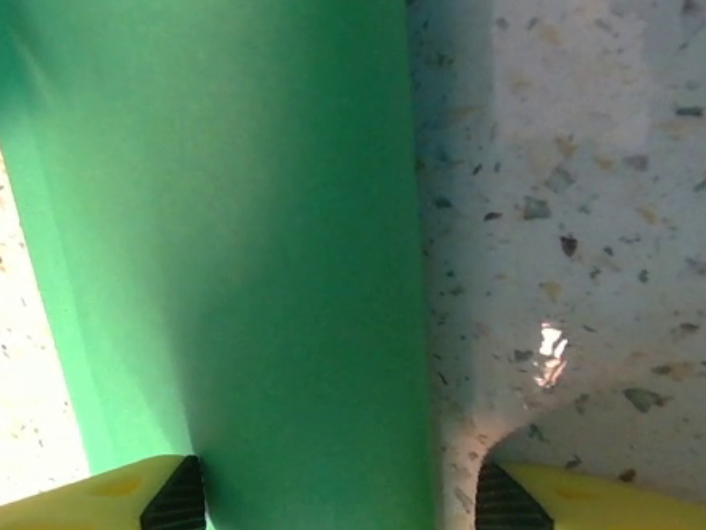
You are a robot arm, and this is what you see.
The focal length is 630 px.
Query: Depth to pixel [292, 94], please.
Result: 2.9 in
Query: Work out how far pixel [400, 337] is from pixel [458, 190].
Result: 0.9 in
Query: Tell me the distance between pixel [292, 94] and pixel [513, 353].
Result: 1.7 in
Query: Measure the straight-line distance from pixel [643, 418] to pixel [622, 360].
Result: 0.3 in
Query: What's the distance to pixel [622, 360] from the camera position?
Result: 3.0 in
Query: How much distance separates the camera from pixel [495, 194]?
Result: 3.0 in
Query: Compute the depth of pixel [513, 353] in camera coordinates.
Result: 3.3 in
Query: how about pixel [400, 337], is it farther than 2 in from the camera
Result: yes
